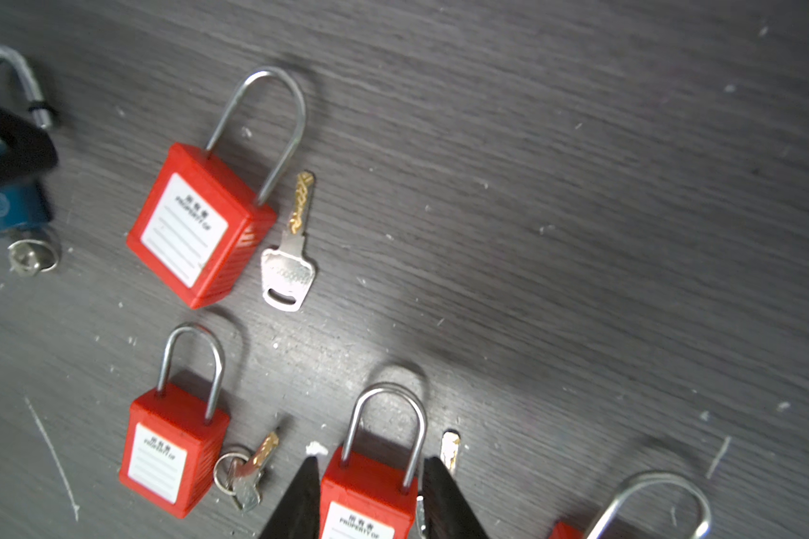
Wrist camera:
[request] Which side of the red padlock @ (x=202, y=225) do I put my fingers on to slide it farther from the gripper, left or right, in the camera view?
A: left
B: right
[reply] B: right
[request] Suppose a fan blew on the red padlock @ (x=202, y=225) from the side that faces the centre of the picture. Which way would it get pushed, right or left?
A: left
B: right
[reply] A: left
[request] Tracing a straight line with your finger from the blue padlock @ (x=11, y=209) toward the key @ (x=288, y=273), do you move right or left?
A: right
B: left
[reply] A: right
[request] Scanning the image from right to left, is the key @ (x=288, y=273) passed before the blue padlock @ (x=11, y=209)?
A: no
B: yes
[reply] B: yes
